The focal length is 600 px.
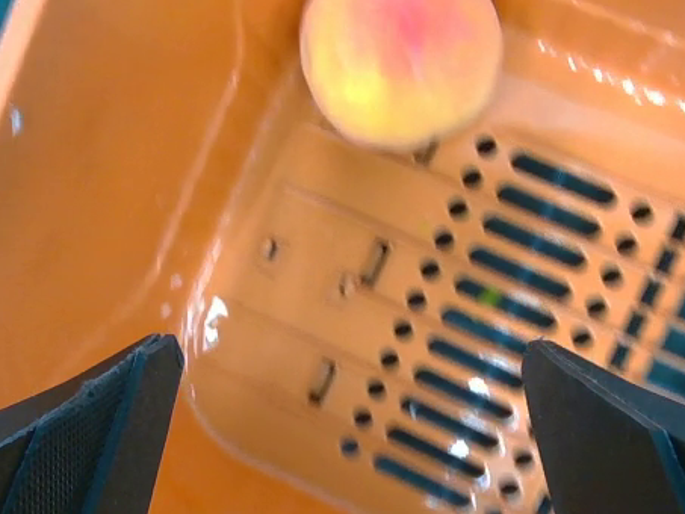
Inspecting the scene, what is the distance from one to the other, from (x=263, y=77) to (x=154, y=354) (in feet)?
0.55

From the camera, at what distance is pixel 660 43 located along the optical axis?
230 millimetres

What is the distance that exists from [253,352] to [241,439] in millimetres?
44

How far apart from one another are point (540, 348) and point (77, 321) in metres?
0.17

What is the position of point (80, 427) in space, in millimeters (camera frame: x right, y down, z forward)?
(-43, 28, 97)

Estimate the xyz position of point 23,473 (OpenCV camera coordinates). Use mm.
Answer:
(-43, 30, 81)

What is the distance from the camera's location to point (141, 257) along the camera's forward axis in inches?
9.58

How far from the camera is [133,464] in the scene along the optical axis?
11.9cm

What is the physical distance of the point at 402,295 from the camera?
0.28m

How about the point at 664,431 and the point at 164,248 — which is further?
the point at 164,248

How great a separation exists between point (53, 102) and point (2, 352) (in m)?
0.08

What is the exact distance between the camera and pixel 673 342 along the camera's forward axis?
0.26 m

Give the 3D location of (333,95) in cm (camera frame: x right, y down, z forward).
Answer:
(-0.3, -6.1, 22.9)

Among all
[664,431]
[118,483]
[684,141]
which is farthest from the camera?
[684,141]

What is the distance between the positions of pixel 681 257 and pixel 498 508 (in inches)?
5.64

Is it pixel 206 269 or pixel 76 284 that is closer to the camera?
pixel 76 284

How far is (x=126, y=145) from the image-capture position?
0.21 m

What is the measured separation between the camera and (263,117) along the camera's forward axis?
277 mm

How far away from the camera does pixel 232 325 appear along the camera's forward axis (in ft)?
0.96

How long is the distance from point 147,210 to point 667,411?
196mm

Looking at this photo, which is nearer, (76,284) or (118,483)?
(118,483)

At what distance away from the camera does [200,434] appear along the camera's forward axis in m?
0.30

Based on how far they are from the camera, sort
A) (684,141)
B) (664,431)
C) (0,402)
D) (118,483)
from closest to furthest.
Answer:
1. (664,431)
2. (118,483)
3. (0,402)
4. (684,141)
